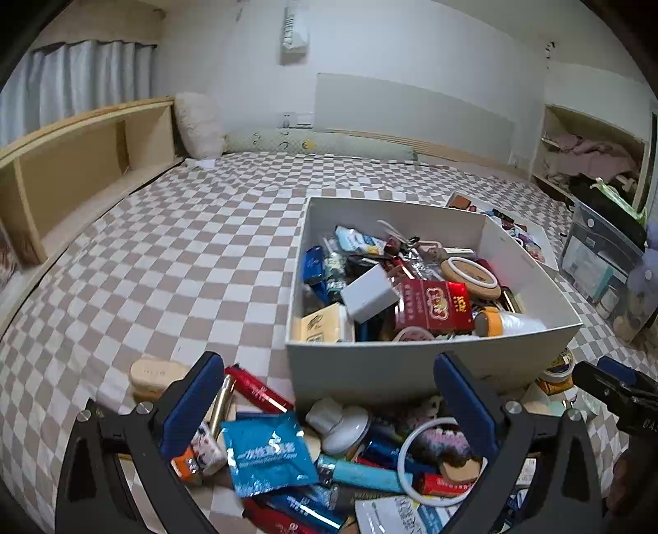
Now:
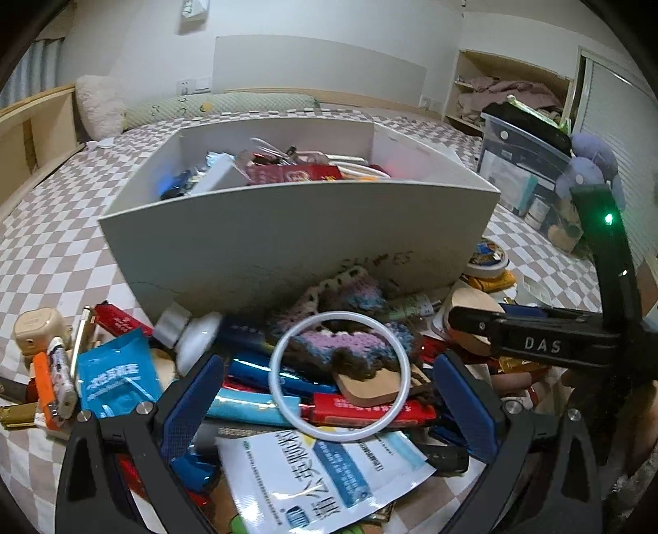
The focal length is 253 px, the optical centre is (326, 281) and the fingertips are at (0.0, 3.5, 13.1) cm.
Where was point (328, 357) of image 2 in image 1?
[439, 451]
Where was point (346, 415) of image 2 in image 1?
[442, 490]
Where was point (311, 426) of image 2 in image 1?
[418, 495]
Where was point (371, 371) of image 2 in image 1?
[464, 462]
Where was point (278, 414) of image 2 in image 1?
[398, 485]
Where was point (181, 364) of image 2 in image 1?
[331, 445]
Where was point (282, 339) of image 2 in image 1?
[410, 435]
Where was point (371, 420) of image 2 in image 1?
[456, 493]
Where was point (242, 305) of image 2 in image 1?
[378, 401]
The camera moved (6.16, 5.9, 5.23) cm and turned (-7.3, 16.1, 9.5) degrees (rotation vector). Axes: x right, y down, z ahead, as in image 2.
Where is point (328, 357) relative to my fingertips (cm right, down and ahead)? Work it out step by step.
Same point in image 1: (439, 451)
Lens distortion: too large to triangulate
Depth by eye ≈ 13.9 cm
Right of the camera = (x − centre x) × depth / focal length = (328 − 326) × 13.9 / 253 = 0.1 cm
Down from the camera = (y − centre y) × depth / focal length = (357 − 281) × 13.9 / 253 = 4.2 cm
From the fingertips = (right, down, depth) − fingertips = (0.1, 4.2, 13.9) − (0.0, 3.5, 13.1) = (0.1, 0.7, 0.8) cm
Would closing now pinch that exact spot? maybe
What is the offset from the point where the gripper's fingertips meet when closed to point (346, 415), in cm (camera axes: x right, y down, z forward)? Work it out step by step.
Same point in image 1: (442, 490)
Lens distortion: too large to triangulate
Depth by eye ≈ 12.2 cm
Right of the camera ≈ 1.1 cm
Down from the camera ≈ 7.2 cm
From the fingertips = (right, down, depth) − fingertips = (1.1, 7.2, 12.2) − (0.0, 3.5, 13.1) = (1.1, 3.7, -0.9) cm
Would closing now pinch that exact spot? no
